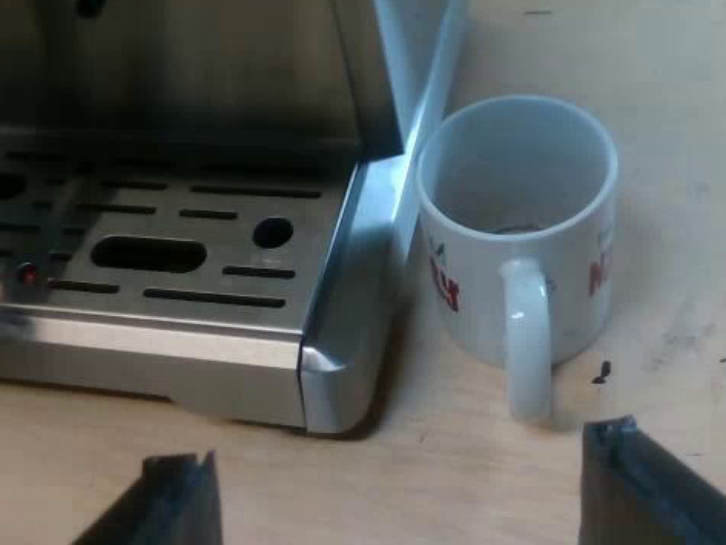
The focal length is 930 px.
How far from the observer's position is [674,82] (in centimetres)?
52.2

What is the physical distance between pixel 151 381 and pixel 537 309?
17.4 cm

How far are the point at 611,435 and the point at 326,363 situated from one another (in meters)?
0.275

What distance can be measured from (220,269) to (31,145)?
0.145 m

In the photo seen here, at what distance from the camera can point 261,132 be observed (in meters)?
0.466

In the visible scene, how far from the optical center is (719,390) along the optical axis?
401 millimetres

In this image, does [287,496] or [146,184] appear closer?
[287,496]

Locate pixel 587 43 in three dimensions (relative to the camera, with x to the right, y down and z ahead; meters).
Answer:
(0.131, -0.134, 0.553)

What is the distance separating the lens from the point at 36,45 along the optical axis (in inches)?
17.70

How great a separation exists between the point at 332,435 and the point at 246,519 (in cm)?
5.2

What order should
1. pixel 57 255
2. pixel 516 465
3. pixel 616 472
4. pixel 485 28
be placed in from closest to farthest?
pixel 616 472 → pixel 516 465 → pixel 57 255 → pixel 485 28

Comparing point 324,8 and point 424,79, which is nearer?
point 324,8

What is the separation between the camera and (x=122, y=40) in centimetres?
43.7

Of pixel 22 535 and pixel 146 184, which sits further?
pixel 146 184

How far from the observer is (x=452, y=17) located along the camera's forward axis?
51.6 cm

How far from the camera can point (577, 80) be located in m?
0.535

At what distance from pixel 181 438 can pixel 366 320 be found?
0.107 meters

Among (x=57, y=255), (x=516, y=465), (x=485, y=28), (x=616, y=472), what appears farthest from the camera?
(x=485, y=28)

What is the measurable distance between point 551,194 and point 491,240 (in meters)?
0.084

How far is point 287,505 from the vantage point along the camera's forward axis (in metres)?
0.401

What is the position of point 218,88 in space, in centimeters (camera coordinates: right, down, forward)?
(-6.8, -8.7, 44.9)

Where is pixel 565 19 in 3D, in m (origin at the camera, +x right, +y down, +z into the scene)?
(0.122, -0.153, 0.570)

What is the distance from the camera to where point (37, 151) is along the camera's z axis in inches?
19.17
